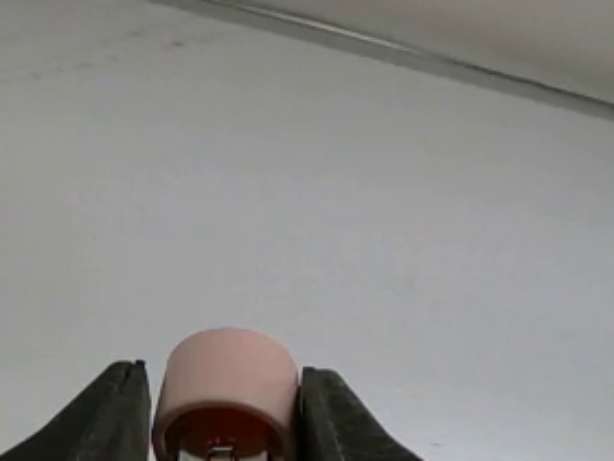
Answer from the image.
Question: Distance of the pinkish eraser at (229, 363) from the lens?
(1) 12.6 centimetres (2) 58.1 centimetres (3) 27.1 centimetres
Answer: (1) 12.6 centimetres

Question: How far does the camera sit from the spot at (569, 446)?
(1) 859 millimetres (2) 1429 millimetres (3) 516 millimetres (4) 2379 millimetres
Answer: (3) 516 millimetres

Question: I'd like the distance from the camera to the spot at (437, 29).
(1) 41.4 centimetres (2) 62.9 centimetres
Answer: (2) 62.9 centimetres

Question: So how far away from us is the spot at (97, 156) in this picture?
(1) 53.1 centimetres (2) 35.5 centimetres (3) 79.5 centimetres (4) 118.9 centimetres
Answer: (1) 53.1 centimetres

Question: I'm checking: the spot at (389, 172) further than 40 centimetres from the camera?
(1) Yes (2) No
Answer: (1) Yes

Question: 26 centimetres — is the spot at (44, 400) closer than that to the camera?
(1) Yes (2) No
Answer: (2) No

